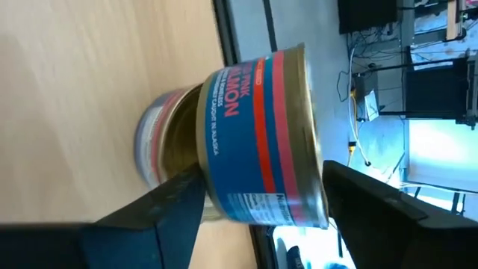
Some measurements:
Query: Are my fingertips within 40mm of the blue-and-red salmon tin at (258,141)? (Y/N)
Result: Y.
